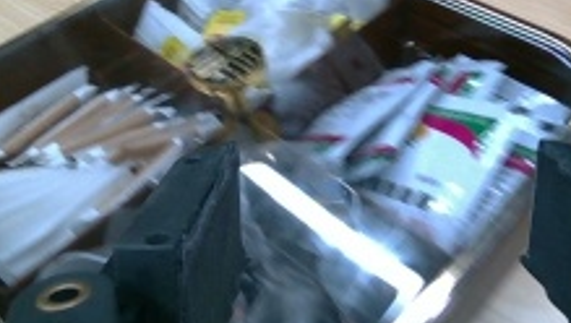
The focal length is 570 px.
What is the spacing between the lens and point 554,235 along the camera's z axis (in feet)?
0.296

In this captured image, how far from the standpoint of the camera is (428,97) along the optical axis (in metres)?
0.255

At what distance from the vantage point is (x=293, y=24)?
11.82 inches

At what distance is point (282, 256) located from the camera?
8.48 inches

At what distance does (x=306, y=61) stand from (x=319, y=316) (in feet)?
0.426

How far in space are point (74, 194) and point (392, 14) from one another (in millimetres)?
185

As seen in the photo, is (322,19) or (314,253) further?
(322,19)

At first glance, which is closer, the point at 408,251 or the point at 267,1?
the point at 408,251

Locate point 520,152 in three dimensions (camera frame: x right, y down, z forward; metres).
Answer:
(0.097, -0.004, 0.226)

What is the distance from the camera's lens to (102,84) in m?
0.333

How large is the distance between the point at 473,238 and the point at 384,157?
6.1cm

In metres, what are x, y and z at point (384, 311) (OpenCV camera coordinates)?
(0.035, 0.051, 0.194)

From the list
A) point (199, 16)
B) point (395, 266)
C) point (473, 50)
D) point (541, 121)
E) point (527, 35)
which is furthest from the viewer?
point (199, 16)

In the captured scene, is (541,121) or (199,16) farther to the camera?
(199,16)

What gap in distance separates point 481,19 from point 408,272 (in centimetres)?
14.8

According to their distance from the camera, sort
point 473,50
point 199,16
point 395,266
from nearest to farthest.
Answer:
1. point 395,266
2. point 473,50
3. point 199,16

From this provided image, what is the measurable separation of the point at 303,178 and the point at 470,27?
130mm

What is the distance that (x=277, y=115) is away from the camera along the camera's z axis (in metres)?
0.275

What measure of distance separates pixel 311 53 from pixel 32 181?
138 millimetres

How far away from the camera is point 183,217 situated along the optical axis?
3.05 inches

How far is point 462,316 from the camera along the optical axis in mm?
217

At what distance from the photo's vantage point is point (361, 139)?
0.245m

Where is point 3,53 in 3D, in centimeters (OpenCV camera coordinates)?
(-14.1, -5.5, 29.7)
